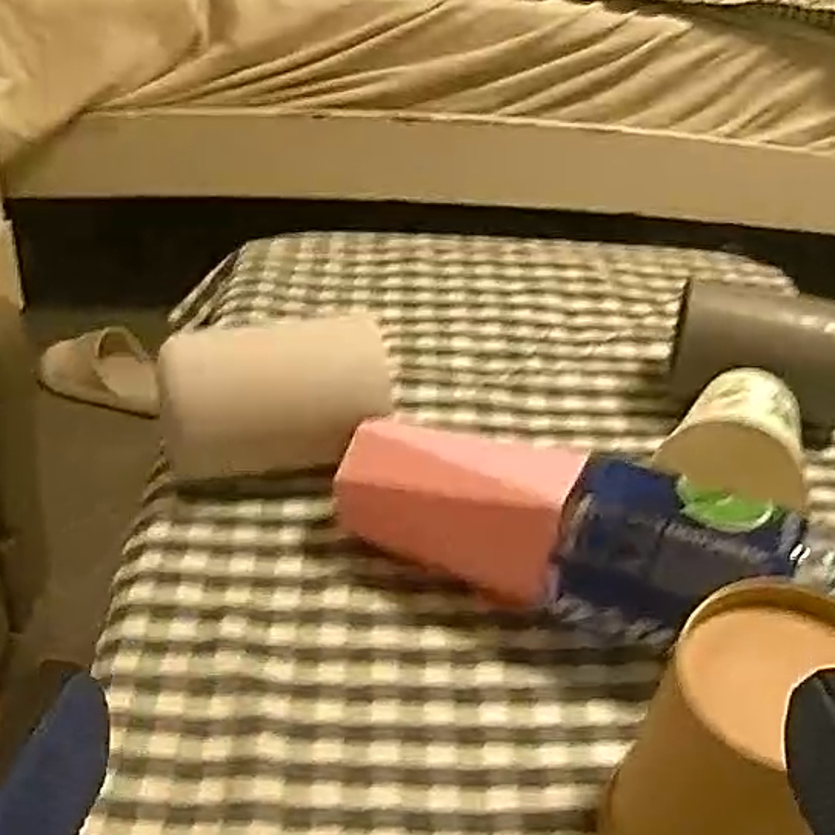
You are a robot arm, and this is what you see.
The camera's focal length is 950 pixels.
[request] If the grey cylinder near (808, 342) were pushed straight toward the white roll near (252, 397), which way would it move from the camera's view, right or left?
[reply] left
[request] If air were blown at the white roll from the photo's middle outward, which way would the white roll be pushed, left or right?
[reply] left
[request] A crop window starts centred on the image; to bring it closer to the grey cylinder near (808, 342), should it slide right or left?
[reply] right
